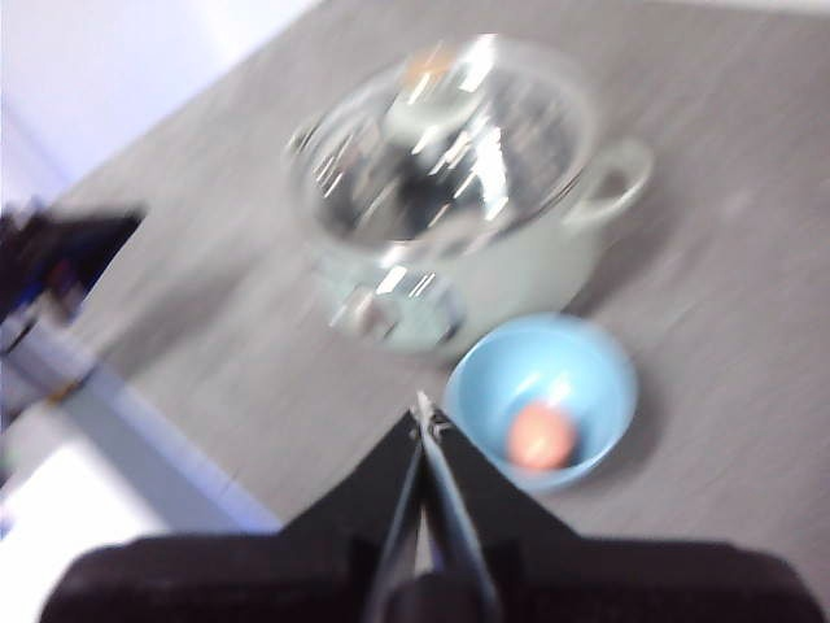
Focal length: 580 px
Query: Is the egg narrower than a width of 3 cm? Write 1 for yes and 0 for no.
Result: 0
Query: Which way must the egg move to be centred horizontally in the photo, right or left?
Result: left
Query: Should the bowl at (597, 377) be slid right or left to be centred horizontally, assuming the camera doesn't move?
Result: left
